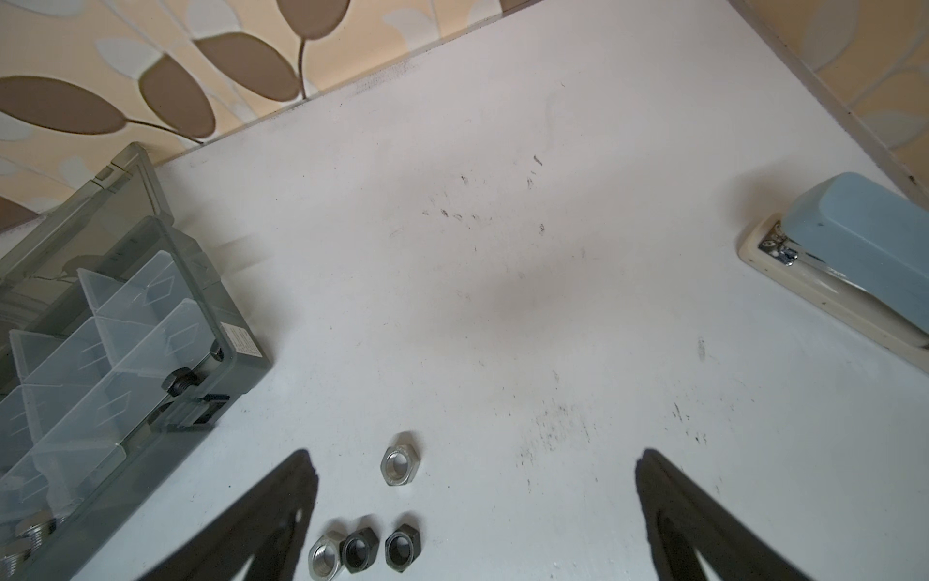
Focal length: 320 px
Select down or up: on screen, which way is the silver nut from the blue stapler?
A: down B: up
A
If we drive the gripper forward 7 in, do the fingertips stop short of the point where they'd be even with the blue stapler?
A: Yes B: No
B
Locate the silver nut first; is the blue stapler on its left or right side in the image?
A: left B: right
B
